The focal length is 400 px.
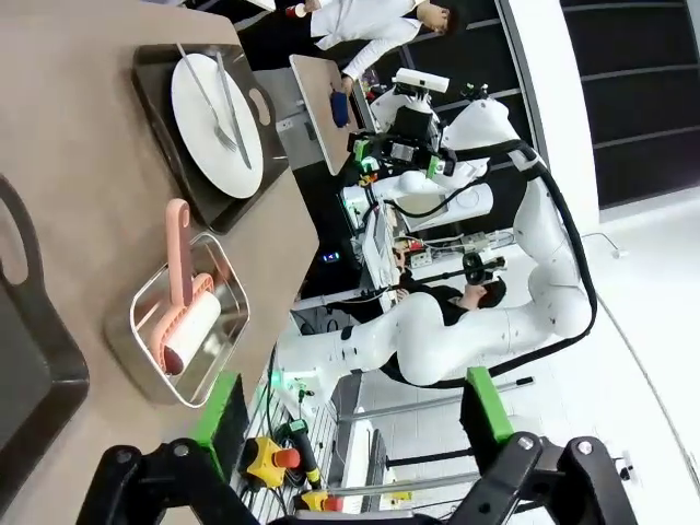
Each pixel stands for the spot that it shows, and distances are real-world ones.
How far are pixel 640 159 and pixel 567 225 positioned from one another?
4542mm

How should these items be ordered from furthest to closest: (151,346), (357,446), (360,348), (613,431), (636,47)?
1. (636,47)
2. (613,431)
3. (357,446)
4. (360,348)
5. (151,346)

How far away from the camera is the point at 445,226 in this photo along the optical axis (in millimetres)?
4794

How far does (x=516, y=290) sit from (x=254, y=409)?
359.9cm

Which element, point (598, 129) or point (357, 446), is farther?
point (598, 129)

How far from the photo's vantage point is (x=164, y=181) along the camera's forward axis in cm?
46.3

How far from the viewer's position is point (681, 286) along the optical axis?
284.9cm

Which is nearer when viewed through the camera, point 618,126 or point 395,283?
point 395,283

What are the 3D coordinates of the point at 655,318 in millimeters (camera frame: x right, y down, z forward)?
(2724, 443, 2754)

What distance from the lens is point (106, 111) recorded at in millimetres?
373

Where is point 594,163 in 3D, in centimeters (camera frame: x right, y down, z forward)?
(285.0, -121.6, 387.3)

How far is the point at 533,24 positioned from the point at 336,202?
3.054m

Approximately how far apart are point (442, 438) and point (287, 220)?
2421 millimetres

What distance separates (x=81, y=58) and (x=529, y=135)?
4.481 metres

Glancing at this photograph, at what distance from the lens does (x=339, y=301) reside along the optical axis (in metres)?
2.206

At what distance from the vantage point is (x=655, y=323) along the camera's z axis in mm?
2715

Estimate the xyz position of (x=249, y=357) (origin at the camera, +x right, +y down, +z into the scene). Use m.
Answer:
(-0.143, 0.129, 0.560)

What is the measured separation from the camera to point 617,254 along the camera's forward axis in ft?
11.949

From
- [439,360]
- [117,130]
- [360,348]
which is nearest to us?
[117,130]

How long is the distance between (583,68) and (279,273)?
13.892 ft

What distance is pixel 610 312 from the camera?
10.017ft

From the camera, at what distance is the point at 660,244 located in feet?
11.214

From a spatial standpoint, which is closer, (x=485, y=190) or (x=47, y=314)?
(x=47, y=314)
